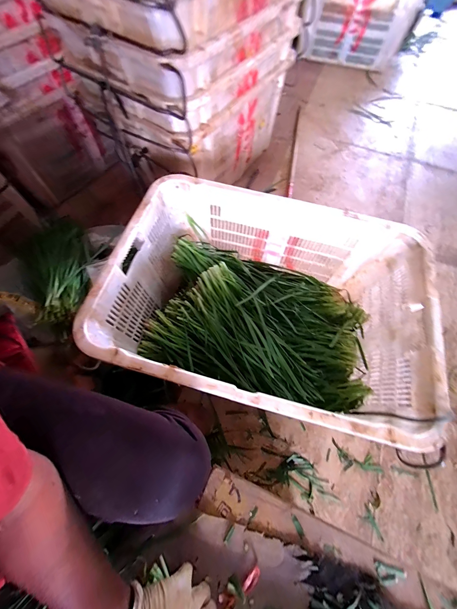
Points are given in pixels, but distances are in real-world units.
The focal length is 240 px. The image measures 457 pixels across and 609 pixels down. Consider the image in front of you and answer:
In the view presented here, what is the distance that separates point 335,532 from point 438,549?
0.45 meters

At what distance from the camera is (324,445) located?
0.66 metres

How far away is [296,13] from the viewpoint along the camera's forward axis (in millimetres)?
717

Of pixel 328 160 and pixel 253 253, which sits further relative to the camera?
pixel 328 160

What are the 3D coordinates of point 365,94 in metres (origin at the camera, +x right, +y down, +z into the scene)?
(0.799, -1.225, 1.319)

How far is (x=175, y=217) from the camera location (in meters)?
0.67

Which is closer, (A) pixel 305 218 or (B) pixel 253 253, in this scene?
(A) pixel 305 218

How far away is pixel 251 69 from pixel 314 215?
50.9 centimetres

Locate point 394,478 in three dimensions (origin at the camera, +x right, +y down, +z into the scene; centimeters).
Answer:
(44.7, 46.5, 63.6)

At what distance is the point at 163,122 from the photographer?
2.181 feet

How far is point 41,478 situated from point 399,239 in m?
0.75

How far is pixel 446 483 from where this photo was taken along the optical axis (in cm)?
62.6

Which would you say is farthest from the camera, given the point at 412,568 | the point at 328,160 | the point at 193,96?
the point at 328,160

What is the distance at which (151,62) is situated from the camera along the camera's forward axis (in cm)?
51.2

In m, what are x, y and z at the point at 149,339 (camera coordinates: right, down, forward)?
(-0.224, 0.096, 0.674)

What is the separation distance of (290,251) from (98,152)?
945mm

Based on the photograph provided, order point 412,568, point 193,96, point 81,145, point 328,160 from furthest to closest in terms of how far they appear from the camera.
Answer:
point 328,160
point 81,145
point 193,96
point 412,568

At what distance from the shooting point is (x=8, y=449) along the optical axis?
219 millimetres

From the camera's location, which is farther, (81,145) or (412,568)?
(81,145)

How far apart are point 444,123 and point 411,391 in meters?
1.62

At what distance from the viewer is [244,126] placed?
0.81 m

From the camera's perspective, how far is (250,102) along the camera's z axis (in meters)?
0.76

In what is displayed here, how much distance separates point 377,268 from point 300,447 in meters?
0.53
